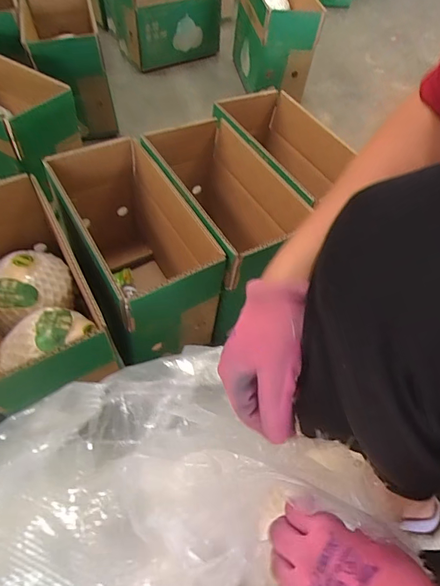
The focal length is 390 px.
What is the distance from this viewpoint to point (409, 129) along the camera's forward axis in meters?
0.31

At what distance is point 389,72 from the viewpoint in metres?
1.19

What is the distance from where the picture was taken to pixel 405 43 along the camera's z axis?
131.7 centimetres

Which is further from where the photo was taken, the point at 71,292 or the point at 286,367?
the point at 71,292

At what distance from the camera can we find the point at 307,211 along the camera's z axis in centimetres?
54.2

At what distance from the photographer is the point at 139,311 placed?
44.5cm

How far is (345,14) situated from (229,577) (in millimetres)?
1751

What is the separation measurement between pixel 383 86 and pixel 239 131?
0.77 meters

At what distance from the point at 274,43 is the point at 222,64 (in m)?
0.33

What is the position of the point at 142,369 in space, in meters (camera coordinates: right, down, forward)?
(-0.079, 0.078, 0.401)

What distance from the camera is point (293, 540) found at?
0.977 feet

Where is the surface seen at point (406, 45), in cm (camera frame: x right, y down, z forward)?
(62.1, -82.2, 130.4)

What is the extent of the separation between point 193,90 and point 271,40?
0.921 ft

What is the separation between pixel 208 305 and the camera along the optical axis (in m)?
0.54

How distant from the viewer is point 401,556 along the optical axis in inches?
10.54

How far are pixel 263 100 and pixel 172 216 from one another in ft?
0.94

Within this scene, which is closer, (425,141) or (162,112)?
(425,141)

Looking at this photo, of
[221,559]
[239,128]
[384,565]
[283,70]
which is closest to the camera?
[384,565]

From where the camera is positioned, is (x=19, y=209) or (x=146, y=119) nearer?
(x=19, y=209)

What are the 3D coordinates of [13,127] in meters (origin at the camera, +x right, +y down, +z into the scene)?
(-0.314, -0.251, 0.596)

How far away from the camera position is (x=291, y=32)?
90.5cm

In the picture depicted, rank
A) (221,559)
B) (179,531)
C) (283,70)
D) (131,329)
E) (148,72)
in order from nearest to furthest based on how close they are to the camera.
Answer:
(221,559) → (179,531) → (131,329) → (283,70) → (148,72)

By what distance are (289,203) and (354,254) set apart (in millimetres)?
350
